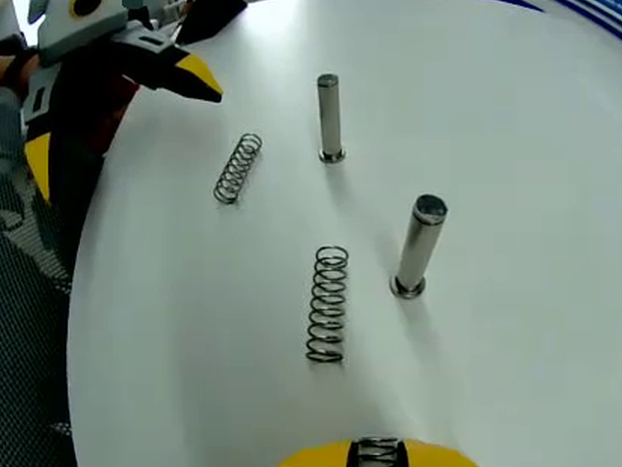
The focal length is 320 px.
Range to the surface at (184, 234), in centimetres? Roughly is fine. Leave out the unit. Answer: 18
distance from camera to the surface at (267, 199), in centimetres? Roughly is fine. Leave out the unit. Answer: 19
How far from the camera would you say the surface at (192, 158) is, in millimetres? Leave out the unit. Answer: 227
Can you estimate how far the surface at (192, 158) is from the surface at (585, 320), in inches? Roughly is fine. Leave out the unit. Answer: 11
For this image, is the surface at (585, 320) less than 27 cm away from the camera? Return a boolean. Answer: True
